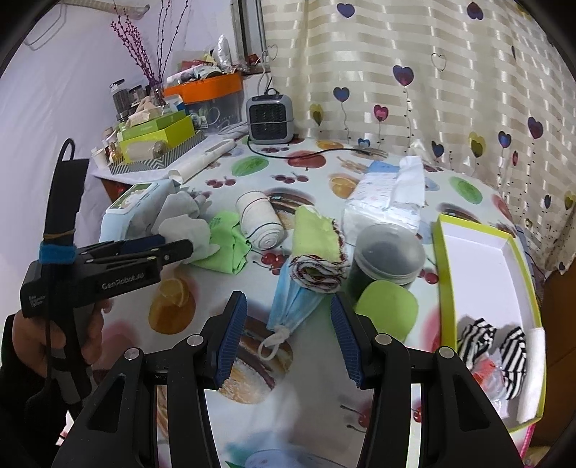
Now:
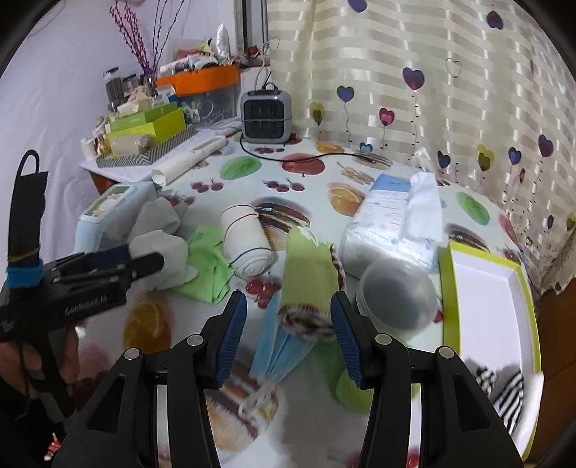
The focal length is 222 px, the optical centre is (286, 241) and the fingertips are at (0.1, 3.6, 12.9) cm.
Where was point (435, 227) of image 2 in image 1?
[418, 195]
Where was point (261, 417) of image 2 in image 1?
[277, 367]
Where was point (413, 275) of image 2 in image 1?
[401, 236]
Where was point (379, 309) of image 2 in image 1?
[374, 261]
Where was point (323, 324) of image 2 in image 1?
[328, 273]
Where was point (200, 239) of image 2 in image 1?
[219, 223]
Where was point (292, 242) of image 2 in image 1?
[299, 215]
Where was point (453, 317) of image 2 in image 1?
[446, 278]
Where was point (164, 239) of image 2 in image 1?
[189, 221]
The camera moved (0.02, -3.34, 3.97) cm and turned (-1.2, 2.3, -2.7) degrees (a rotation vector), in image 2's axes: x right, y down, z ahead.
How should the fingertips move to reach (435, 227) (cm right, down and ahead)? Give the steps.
Same point in image 1: (418, 195)
Lens distortion: too large to triangulate
Estimated depth ≈ 16.4 cm
Right of the camera ≈ 13.2 cm
Down from the camera ≈ -1.3 cm
From the fingertips = (right, down, depth) − fingertips = (13.2, -1.3, 16.4) − (0.1, 3.6, 12.9) = (13.1, -4.9, 3.5) cm
If I closed now, would that point be between the fingertips? no
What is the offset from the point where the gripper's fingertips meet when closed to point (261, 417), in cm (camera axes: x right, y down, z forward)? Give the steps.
Same point in image 1: (277, 367)
Lens distortion: too large to triangulate
Estimated depth ≈ 13.7 cm
Right of the camera ≈ -2.0 cm
Down from the camera ≈ 14.2 cm
From the fingertips = (right, down, depth) − fingertips = (-2.0, 14.2, 13.7) − (0.1, 3.6, 12.9) = (-2.1, 10.6, 0.8) cm
If I closed now, would that point be between the fingertips? no
